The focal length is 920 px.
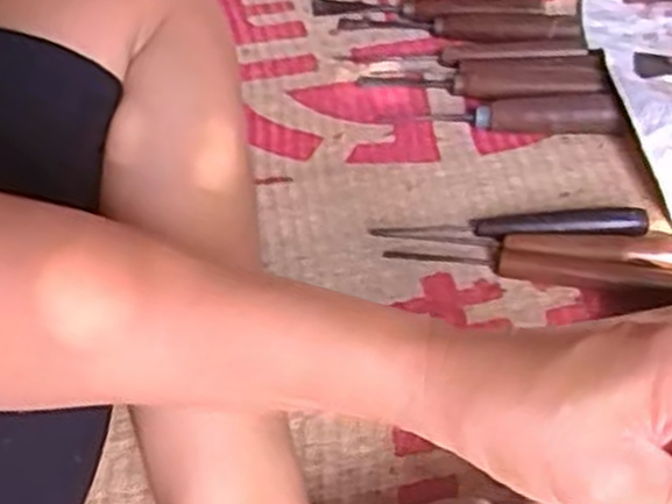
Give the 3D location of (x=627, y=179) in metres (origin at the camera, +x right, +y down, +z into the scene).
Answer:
(0.187, -0.047, 0.582)

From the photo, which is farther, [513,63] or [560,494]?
[513,63]

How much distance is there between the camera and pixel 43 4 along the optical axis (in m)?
0.497

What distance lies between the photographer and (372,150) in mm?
613

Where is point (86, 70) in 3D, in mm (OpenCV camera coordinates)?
(-121, -89, 463)

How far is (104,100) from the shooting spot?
0.465 metres

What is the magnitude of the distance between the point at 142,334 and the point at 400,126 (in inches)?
14.07

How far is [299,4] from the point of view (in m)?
0.715

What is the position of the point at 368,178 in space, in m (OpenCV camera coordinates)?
(0.021, -0.047, 0.593)

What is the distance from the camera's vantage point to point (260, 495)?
0.393 m

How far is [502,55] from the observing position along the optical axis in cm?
64.9

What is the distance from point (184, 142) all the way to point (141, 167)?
0.024 m

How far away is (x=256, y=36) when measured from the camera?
0.697m

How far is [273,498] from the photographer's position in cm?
39.4

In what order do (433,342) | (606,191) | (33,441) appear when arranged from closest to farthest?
(433,342), (33,441), (606,191)

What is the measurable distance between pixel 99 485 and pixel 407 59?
362 mm

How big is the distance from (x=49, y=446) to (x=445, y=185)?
29.2 cm

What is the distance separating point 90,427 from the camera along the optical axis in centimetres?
42.4

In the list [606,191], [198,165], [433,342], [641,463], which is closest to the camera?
[641,463]

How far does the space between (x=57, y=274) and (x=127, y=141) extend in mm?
163

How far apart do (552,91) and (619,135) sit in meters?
0.055

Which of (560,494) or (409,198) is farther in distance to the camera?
(409,198)
